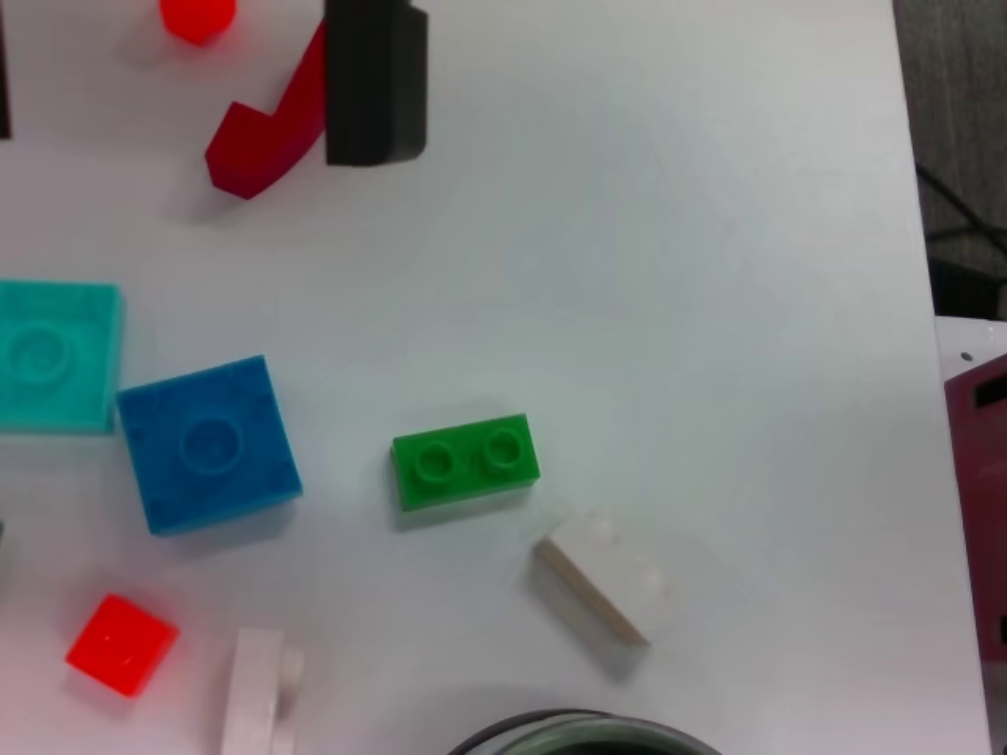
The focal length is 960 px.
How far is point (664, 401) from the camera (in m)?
0.23
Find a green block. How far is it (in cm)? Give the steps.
Position in the image: (466, 463)
Edge pixels: (397, 476), (534, 448)
Apparent size = √((534 - 397)² + (476 - 448)²) = 140 px
Real size ≈ 3.1 cm
Depth = focal length · real size / apparent size = 960 · 3.1 / 140 = 21.3 cm
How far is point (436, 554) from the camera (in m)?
0.22
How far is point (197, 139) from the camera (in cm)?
23.4
